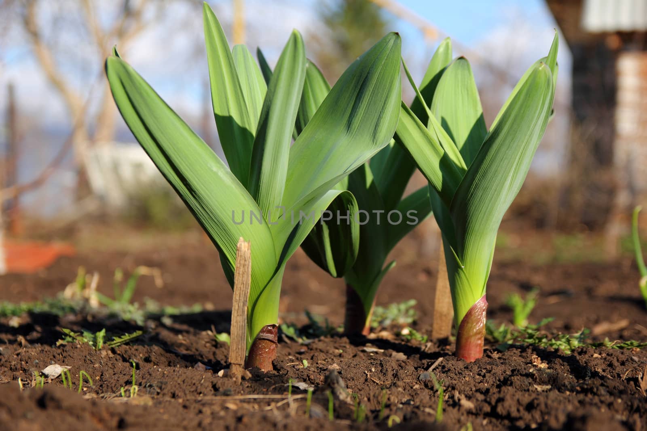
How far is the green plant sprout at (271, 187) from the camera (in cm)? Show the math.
Edges: (248, 50), (248, 367)
True span ≈ 26.4 cm
Apparent span = 367 - 50 = 317 px
Focal length ≈ 1480 px
Depth = focal length * true span / apparent span = 1480 * 26.4 / 317 = 123.3 cm
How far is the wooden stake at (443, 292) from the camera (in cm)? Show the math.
Edges: (441, 243), (434, 340)
True span ≈ 9.0 cm
Apparent span = sqrt((441 - 434)^2 + (340 - 243)^2) = 97 px
Depth = focal length * true span / apparent span = 1480 * 9.0 / 97 = 137.3 cm
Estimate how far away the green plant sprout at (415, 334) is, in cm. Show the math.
Edges: (400, 330), (425, 342)
True span ≈ 2.6 cm
Apparent span = sqrt((425 - 400)^2 + (342 - 330)^2) = 28 px
Depth = focal length * true span / apparent span = 1480 * 2.6 / 28 = 137.4 cm
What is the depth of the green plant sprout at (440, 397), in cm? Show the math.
Edges: (434, 373), (440, 422)
True span ≈ 4.0 cm
Apparent span = sqrt((440 - 434)^2 + (422 - 373)^2) = 49 px
Depth = focal length * true span / apparent span = 1480 * 4.0 / 49 = 120.8 cm
